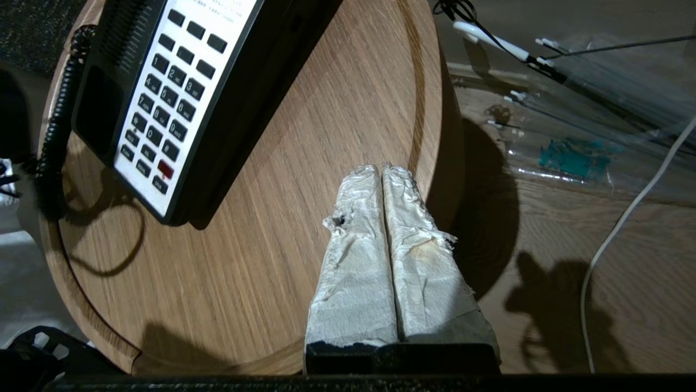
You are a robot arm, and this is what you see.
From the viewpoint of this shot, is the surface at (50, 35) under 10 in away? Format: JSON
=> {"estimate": false}
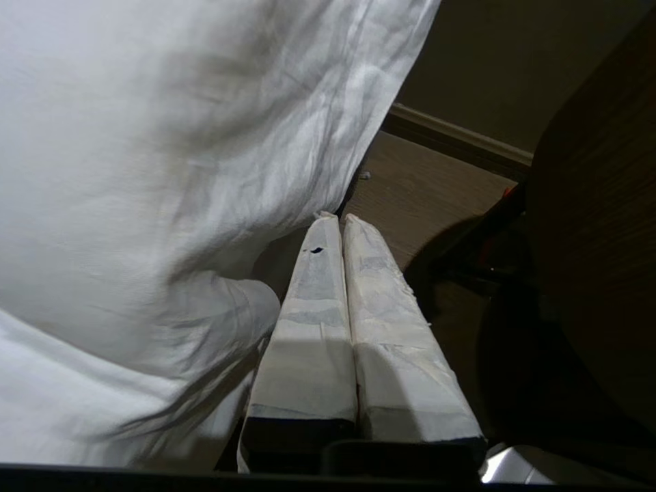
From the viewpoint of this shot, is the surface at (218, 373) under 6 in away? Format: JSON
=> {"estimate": false}
